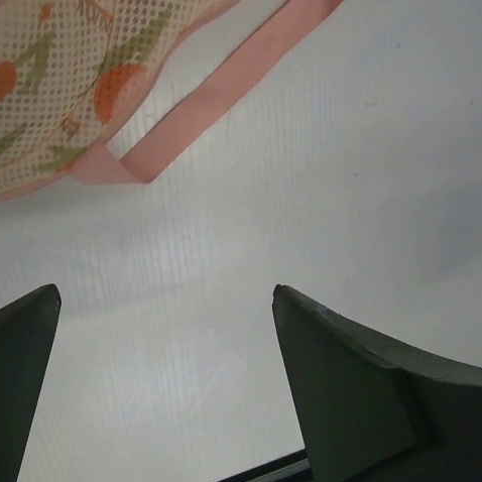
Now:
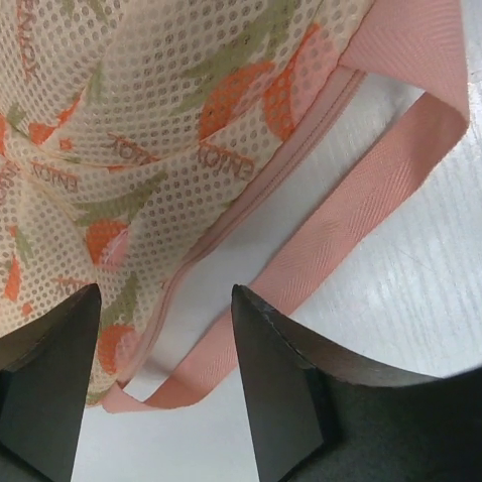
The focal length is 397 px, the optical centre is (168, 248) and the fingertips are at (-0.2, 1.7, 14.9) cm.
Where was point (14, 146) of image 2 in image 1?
out of view
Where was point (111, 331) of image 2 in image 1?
[118, 71]
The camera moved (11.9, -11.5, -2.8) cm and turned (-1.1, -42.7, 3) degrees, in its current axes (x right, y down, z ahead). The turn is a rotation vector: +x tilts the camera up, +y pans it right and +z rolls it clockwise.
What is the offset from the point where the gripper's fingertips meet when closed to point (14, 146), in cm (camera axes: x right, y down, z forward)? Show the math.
In image 1: out of view, so can't triangulate
Estimated depth ≈ 14.7 cm
Right of the camera = (x − centre x) × depth / focal length = (14 − 168) × 14.7 / 397 = -5.7 cm
Down from the camera = (y − centre y) × depth / focal length = (146 − 248) × 14.7 / 397 = -3.8 cm
From the fingertips = (right, down, depth) − fingertips = (-5.7, -3.8, 14.7) − (-0.2, 1.7, 14.9) = (-5.5, -5.5, -0.2) cm
Between the fingers? no
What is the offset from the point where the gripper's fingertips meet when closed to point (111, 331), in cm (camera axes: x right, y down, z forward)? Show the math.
In image 1: (118, 71)
Lens distortion: small
Without the rotation = (118, 71) rotated by (1.1, 42.7, -3) degrees = (439, 18)
Disparity in x = 439 − 111 = 328 px
Pixels from centre = 439 − 168 = 271 px
Depth = (focal length × move right − pixels from centre × move ahead) / disparity = (397 × 11.9 − 271 × (-2.8)) / 328 = (4724.3 − (-758.8)) / 328 = 5483.1 / 328 = 16.7 cm
Right of the camera = (x − centre x) × depth / focal length = (111 − 168) × 16.7 / 397 = -2.4 cm
Down from the camera = (y − centre y) × depth / focal length = (331 − 248) × 16.7 / 397 = 3.5 cm
From the fingertips = (right, down, depth) − fingertips = (-2.4, 3.5, 16.7) − (-0.2, 1.7, 14.9) = (-2.2, 1.8, 1.8) cm
Between the fingers? no
